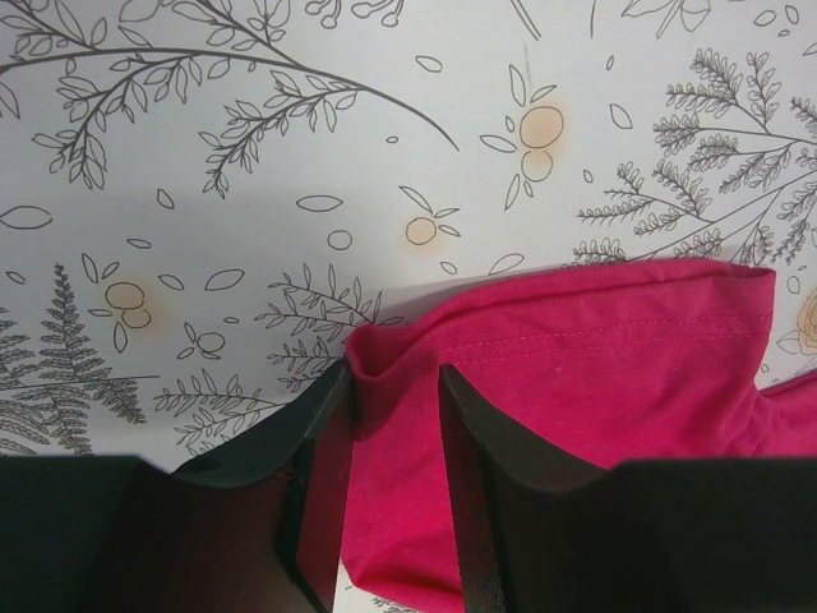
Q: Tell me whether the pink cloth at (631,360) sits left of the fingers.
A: nope
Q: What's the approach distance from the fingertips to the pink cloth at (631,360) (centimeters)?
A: 1.5
